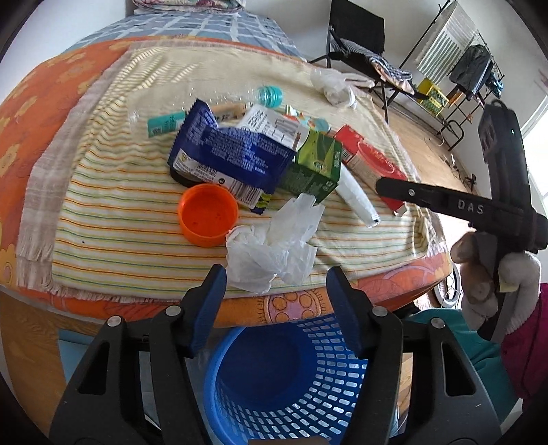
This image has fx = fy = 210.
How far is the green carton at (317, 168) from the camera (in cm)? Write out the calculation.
Actual size ~ 4.5 cm
Endpoints: (295, 157), (339, 179)
Size in pixels = sqrt((339 - 295)**2 + (179 - 157)**2) = 49 px
Distance from the camera = focal length * actual size / size in pixels = 210 * 4.5 / 49 = 19.3 cm
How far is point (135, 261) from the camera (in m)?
0.134
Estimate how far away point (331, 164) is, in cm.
19.2
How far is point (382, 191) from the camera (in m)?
0.176
